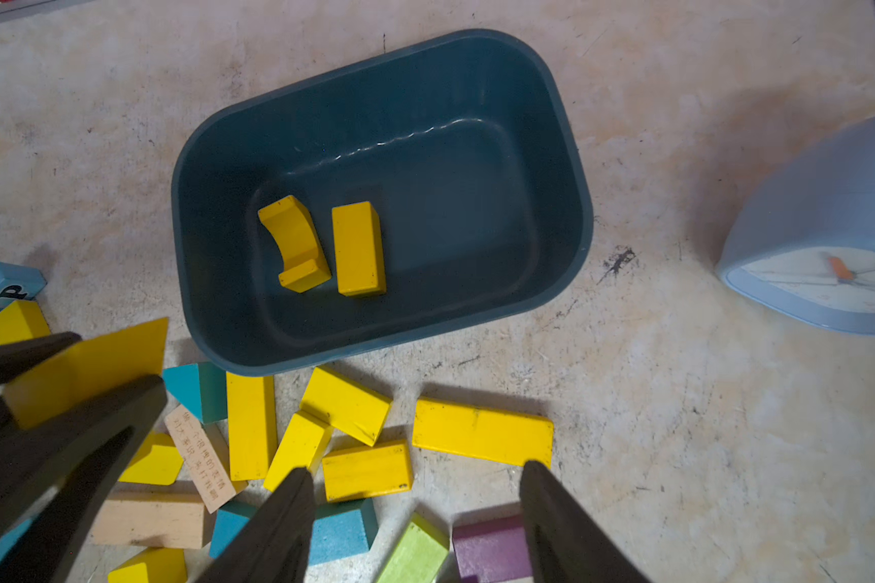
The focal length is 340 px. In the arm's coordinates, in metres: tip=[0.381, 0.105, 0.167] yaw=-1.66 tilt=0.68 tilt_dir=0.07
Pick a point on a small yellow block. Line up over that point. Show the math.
Small yellow block: pixel (462, 430)
Spot straight below the gripper: (440, 425)
Offset right in the image: about 0.014 m
Offset up in the image: about -0.002 m
Image right, in the arm's axes = (cos(yaw), sin(yaw)) = (cos(-1.66), sin(-1.66)) = (-0.089, -0.996)
Image up, in the arm's axes = (-sin(yaw), cos(yaw)) = (0.996, -0.089)
Move = offset right * image right + offset up * image up = 0.014 * (-0.089, -0.996) + (-0.002) * (0.996, -0.089) = (-0.003, -0.014) m
New position = tip + move = (0.381, 0.105) + (-0.003, -0.014) = (0.378, 0.091) m
Length of the move = sqrt((-0.003)^2 + (-0.014)^2) = 0.014 m
Lined up already (within 0.02 m)? 0.014 < 0.02, so yes
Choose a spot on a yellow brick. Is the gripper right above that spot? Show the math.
Yellow brick: pixel (350, 407)
Spot straight below the gripper: (440, 425)
Offset right in the image: about -0.063 m
Offset up in the image: about 0.010 m
Image right, in the arm's axes = (cos(yaw), sin(yaw)) = (cos(-1.66), sin(-1.66)) = (-0.089, -0.996)
Image up, in the arm's axes = (-sin(yaw), cos(yaw)) = (0.996, -0.089)
Move = offset right * image right + offset up * image up = -0.063 * (-0.089, -0.996) + 0.010 * (0.996, -0.089) = (0.016, 0.062) m
New position = tip + move = (0.381, 0.105) + (0.016, 0.062) = (0.397, 0.167) m
Length of the move = sqrt(0.016^2 + 0.062^2) = 0.064 m
Lined up (within 0.02 m)? 0.064 >= 0.02, so no
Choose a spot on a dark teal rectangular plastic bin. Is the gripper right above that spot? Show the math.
Dark teal rectangular plastic bin: pixel (432, 132)
Spot straight below the gripper: (440, 425)
Offset right in the image: about -0.004 m
Offset up in the image: about 0.204 m
Image right, in the arm's axes = (cos(yaw), sin(yaw)) = (cos(-1.66), sin(-1.66)) = (-0.089, -0.996)
Image up, in the arm's axes = (-sin(yaw), cos(yaw)) = (0.996, -0.089)
Move = offset right * image right + offset up * image up = -0.004 * (-0.089, -0.996) + 0.204 * (0.996, -0.089) = (0.204, -0.014) m
New position = tip + move = (0.381, 0.105) + (0.204, -0.014) = (0.585, 0.091) m
Length of the move = sqrt(0.204^2 + (-0.014)^2) = 0.204 m
Lined up (within 0.02 m)? 0.204 >= 0.02, so no
